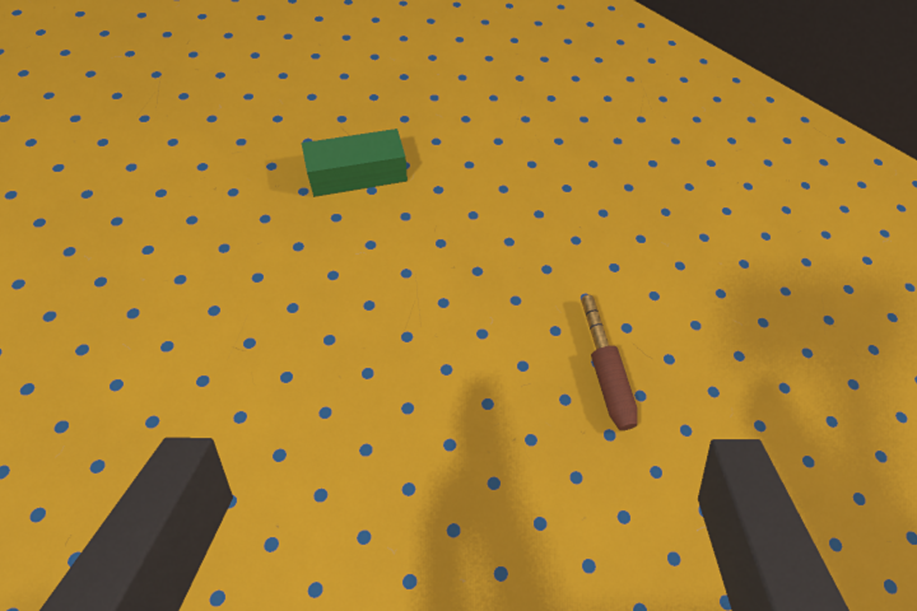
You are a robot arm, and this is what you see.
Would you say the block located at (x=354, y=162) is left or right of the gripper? The block located at (x=354, y=162)? left.
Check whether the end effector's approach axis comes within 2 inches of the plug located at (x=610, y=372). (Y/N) N
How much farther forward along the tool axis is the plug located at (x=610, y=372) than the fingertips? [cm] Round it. I'd say 14 centimeters.
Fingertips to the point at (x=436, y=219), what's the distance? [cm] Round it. The fingertips are 23 centimeters from the point at (x=436, y=219).
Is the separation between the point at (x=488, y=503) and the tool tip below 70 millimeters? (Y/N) N
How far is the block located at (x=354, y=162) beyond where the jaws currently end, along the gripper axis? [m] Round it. Still 0.22 meters.
